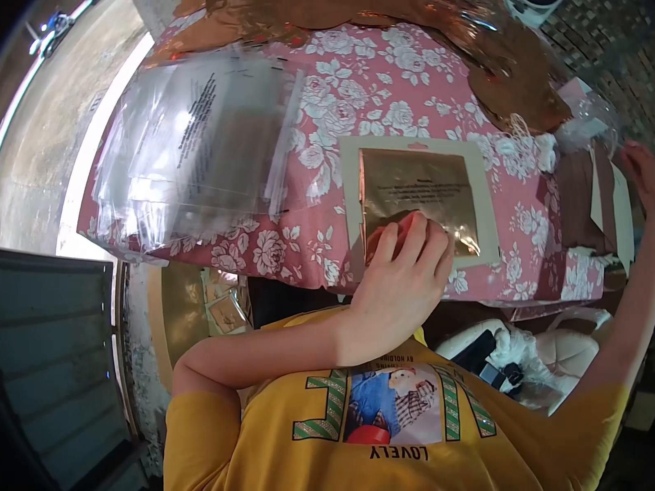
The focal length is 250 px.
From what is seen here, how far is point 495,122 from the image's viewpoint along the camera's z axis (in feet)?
0.958

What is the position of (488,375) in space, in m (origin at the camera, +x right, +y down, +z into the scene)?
(0.455, 0.384, 0.544)

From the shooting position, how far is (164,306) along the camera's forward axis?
2.310 ft

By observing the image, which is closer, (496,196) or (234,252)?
(234,252)

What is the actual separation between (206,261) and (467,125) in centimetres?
37.8

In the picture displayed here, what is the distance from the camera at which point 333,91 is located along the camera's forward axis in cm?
27.6

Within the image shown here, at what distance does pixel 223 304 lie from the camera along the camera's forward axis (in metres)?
0.989

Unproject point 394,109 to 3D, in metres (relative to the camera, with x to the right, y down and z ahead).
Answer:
(0.083, -0.173, 0.279)

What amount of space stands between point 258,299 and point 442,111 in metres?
1.105

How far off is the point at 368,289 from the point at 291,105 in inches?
8.94

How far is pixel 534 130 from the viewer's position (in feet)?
0.926

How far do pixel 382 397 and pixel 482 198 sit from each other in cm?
26.2

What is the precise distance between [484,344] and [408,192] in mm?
591

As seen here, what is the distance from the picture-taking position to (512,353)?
0.565 m

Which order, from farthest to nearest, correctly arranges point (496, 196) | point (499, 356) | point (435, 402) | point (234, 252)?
1. point (499, 356)
2. point (496, 196)
3. point (234, 252)
4. point (435, 402)

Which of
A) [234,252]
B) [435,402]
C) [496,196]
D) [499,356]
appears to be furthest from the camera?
[499,356]

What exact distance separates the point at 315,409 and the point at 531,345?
2.565ft

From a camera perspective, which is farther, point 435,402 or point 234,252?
point 234,252

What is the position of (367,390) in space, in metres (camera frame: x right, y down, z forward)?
(0.033, 0.128, 0.193)

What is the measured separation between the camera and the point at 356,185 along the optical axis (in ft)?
0.870

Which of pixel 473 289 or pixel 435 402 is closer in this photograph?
pixel 435 402

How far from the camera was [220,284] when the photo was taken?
0.982 m

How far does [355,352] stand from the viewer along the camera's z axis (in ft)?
0.683
